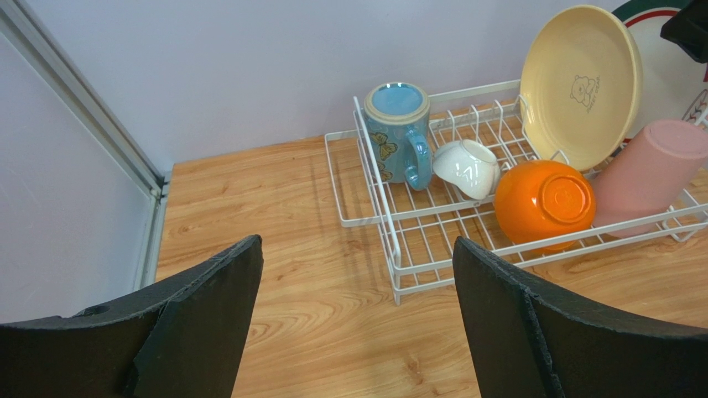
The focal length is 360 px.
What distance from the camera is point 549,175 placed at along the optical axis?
1.329 feet

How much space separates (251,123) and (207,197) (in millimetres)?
145

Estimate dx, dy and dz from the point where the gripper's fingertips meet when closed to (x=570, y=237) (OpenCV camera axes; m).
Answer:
(0.228, 0.019, 0.235)

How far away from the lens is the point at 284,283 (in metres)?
0.489

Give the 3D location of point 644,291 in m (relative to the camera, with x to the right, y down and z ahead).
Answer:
(0.357, 0.111, 0.444)

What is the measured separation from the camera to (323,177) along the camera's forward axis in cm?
59.7

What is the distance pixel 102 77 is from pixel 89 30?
0.067 m

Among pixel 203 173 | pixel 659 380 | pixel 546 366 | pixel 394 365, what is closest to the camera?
pixel 659 380

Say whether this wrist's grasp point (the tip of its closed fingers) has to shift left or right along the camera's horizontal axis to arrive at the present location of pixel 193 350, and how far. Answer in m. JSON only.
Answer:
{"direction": "left", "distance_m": 0.040}

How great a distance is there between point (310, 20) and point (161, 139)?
1.050ft

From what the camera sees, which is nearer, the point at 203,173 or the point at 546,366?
the point at 546,366

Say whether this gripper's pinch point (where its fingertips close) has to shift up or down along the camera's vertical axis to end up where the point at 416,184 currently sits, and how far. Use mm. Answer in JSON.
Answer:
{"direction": "up", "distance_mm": 43}

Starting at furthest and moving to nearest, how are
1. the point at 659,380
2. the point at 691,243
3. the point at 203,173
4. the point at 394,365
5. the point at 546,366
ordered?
the point at 203,173 > the point at 691,243 > the point at 394,365 > the point at 546,366 > the point at 659,380

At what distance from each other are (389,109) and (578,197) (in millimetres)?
239

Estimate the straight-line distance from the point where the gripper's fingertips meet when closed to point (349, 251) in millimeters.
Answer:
366

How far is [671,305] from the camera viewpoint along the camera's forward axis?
0.432 meters

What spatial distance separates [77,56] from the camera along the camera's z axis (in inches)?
18.80

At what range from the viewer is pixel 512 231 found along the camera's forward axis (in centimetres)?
42.6

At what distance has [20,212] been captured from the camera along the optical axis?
1.267ft

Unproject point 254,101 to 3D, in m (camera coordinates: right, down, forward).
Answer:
(-0.169, -0.163, 0.579)

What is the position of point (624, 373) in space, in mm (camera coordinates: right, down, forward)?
(41, 26, 54)

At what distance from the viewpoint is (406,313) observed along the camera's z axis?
451 millimetres

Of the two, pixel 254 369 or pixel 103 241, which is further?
pixel 103 241

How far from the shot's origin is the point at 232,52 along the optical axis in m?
0.512

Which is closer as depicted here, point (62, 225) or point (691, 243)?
point (62, 225)

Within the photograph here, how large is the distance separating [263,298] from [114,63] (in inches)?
15.19

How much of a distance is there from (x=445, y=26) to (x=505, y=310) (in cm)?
54.1
